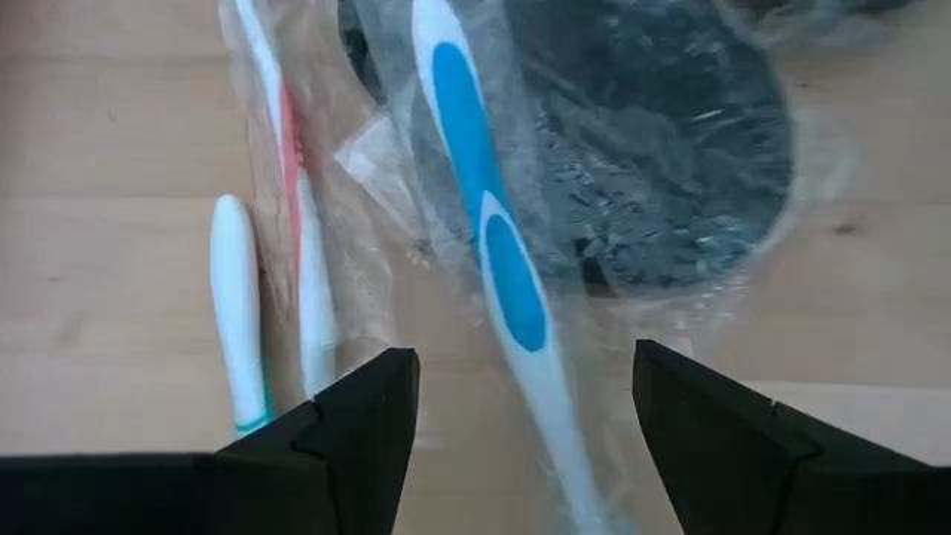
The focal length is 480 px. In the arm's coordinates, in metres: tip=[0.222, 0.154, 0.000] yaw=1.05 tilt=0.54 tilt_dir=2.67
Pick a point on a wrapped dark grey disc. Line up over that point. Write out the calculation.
Wrapped dark grey disc: at (669, 149)
Spot straight below the gripper: (519, 358)
Error right in the image ~ 0.039 m
Error up in the image ~ 0.053 m
Image right, in the arm's axes = (cos(yaw), sin(yaw)) = (cos(1.05), sin(1.05)) = (0.498, 0.867)
Image up, in the arm's axes = (-sin(yaw), cos(yaw)) = (-0.867, 0.498)
Move = error right * image right + error up * image up = 0.039 * (0.498, 0.867) + 0.053 * (-0.867, 0.498) = (-0.027, 0.060) m
Goal = tip + move = (0.222, 0.154) + (-0.027, 0.060) = (0.195, 0.214) m
Distance to move = sqrt((-0.027)**2 + 0.060**2) = 0.066 m
Lined up to begin with (within 0.02 m)? 0.066 >= 0.02, so no
